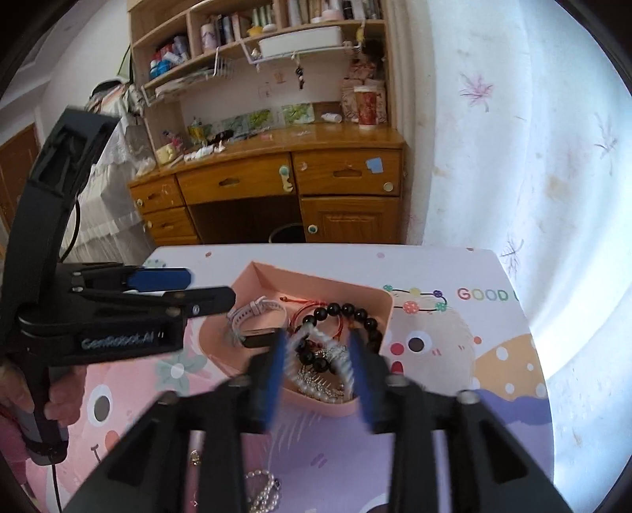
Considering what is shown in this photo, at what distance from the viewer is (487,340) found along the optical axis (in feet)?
0.719

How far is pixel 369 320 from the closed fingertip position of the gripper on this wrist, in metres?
0.132

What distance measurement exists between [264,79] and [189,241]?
35.12 inches

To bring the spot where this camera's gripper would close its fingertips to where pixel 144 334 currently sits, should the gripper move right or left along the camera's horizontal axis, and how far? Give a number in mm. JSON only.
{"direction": "left", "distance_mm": 73}

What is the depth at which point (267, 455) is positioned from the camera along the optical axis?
167 mm

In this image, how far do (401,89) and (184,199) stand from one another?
0.917 metres

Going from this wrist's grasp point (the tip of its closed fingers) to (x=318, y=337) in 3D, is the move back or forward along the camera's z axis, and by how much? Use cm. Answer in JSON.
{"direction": "forward", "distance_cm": 10.1}

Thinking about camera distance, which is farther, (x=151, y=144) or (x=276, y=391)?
(x=151, y=144)

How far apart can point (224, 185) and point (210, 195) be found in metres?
0.082

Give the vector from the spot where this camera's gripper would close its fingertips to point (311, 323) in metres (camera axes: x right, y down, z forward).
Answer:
(-0.008, 0.017, 0.117)

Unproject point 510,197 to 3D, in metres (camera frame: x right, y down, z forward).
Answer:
(0.285, -0.110, 0.259)

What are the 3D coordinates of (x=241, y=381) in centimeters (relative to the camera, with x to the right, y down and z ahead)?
(-2.8, 4.0, 7.9)

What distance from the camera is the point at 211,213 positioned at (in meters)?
1.023

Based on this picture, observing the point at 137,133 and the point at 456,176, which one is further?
the point at 137,133

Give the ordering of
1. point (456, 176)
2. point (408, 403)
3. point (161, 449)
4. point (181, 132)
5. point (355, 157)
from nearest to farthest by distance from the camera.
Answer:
point (161, 449)
point (408, 403)
point (456, 176)
point (355, 157)
point (181, 132)

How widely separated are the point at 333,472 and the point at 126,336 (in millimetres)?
188

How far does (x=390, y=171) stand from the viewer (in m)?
0.666

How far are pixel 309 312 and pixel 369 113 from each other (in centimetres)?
77.6

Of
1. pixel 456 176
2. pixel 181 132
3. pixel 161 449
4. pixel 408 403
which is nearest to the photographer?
pixel 161 449

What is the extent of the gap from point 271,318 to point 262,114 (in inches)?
46.69

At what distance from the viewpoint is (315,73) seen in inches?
34.00

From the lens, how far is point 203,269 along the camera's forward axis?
374mm

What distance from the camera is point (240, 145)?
2.568 ft

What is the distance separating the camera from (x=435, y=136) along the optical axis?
0.323 metres

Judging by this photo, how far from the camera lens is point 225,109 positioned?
1.030 meters

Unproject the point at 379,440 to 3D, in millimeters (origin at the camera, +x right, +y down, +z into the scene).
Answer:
(55, 148, 169)

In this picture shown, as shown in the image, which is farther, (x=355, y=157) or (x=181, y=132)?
(x=181, y=132)
